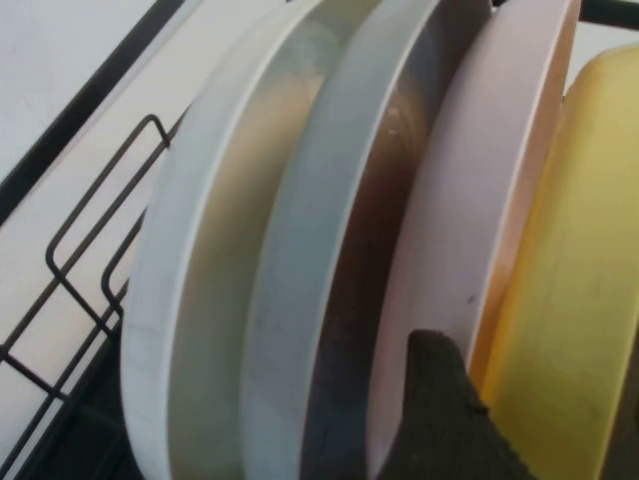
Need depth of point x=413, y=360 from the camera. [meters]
0.105 m
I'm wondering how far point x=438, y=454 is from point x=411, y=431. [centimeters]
0.6 cm
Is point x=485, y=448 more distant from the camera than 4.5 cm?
yes
